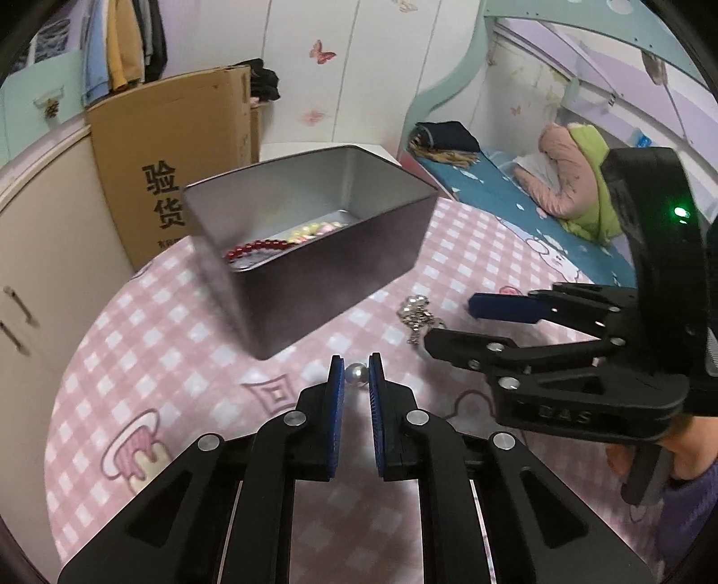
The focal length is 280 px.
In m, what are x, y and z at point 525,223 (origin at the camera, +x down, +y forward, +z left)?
(-0.314, 0.964, -0.709)

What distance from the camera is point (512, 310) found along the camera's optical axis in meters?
0.17

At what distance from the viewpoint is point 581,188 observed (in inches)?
36.16

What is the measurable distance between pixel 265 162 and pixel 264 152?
1168 millimetres

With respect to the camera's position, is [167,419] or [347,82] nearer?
[167,419]

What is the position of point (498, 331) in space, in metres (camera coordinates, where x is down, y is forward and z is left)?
(0.024, 0.186, -0.107)

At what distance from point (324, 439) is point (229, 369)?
90mm

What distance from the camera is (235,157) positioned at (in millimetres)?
620

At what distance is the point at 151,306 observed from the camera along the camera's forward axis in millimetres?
156

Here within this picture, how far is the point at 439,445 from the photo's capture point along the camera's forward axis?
0.213 feet

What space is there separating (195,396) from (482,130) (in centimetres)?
187.1

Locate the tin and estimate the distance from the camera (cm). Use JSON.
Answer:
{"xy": [313, 252], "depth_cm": 11.8}

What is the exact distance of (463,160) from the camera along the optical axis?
3.944ft

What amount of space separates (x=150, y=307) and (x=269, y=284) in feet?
0.38

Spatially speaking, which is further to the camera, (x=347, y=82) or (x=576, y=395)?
(x=347, y=82)

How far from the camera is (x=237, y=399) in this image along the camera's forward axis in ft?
0.43

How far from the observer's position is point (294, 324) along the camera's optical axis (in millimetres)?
145

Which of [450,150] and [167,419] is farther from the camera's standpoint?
[450,150]
